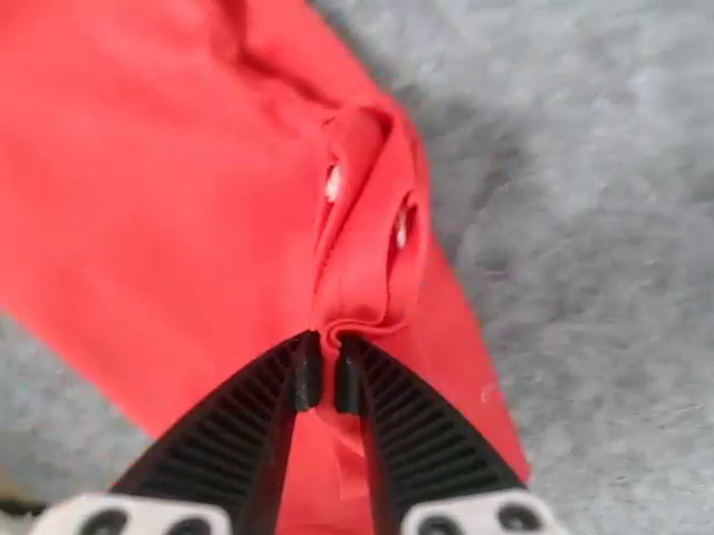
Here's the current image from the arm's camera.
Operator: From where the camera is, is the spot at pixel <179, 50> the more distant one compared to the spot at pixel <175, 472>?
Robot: yes
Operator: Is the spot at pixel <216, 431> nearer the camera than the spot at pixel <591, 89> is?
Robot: yes
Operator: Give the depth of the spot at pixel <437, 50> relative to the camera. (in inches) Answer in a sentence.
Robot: That's 5 in.
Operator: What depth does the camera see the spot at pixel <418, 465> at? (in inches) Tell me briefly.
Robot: 3 in or so.
